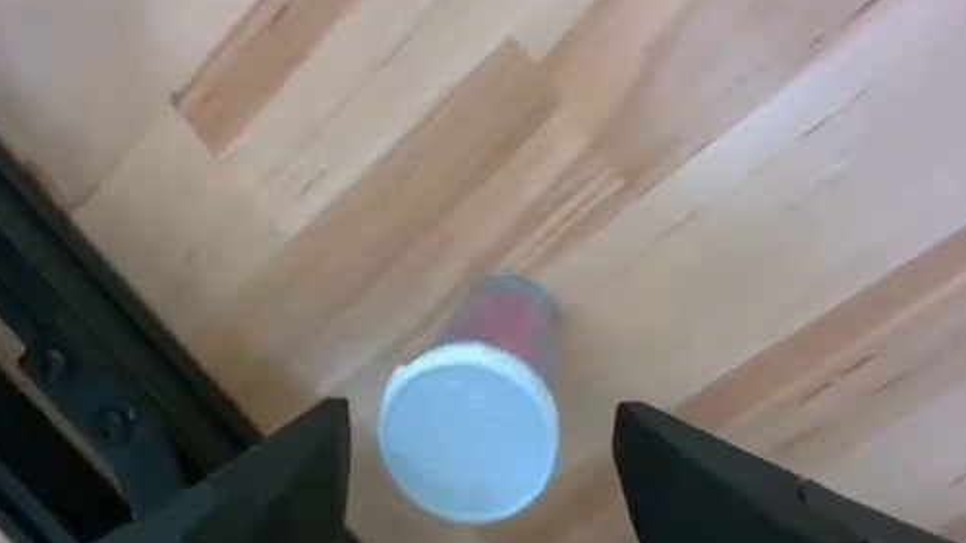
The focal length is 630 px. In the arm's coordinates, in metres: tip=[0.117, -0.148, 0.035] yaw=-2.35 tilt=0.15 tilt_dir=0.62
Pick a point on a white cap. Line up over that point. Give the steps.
White cap: at (466, 433)
Going straight down, the gripper lands at: (486, 425)
Offset right in the picture ≈ -0.002 m
Offset up in the picture ≈ 0.009 m
Picture right, in the arm's axes = (cos(yaw), sin(yaw)) = (cos(-2.35), sin(-2.35)) = (-0.703, -0.711)
Picture up, in the arm's axes = (-sin(yaw), cos(yaw)) = (0.711, -0.703)
Move = offset right × picture right + offset up × picture up = -0.002 × (-0.703, -0.711) + 0.009 × (0.711, -0.703) = (0.008, -0.005) m
New position = tip + move = (0.117, -0.148) + (0.008, -0.005) = (0.125, -0.153) m
Length of the move = √(0.008² + (-0.005)²) = 0.009 m
Lined up already (within 0.02 m)? 0.009 < 0.02, so yes
